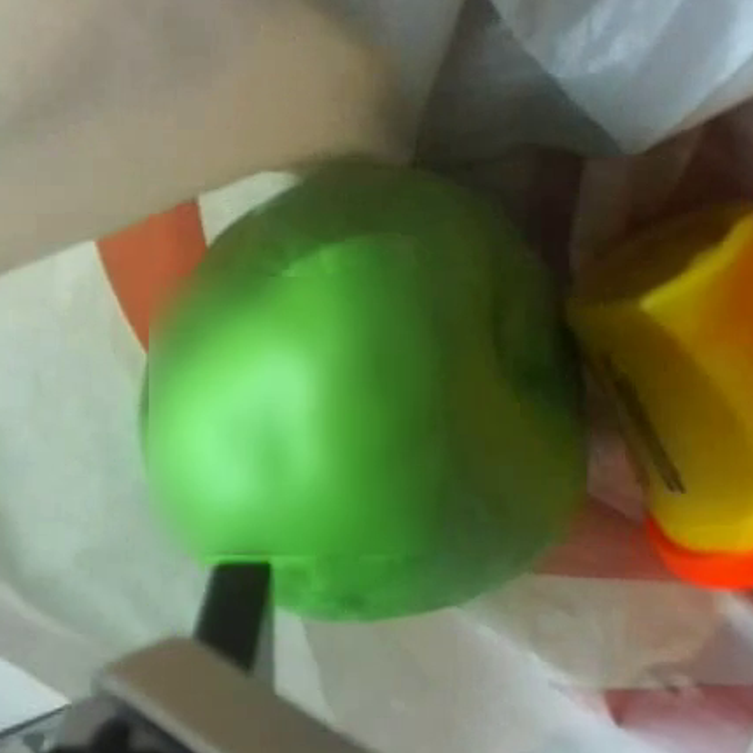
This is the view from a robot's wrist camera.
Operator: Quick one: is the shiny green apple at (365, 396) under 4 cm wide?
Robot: No.
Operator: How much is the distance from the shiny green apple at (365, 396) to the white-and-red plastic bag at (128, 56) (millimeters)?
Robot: 56
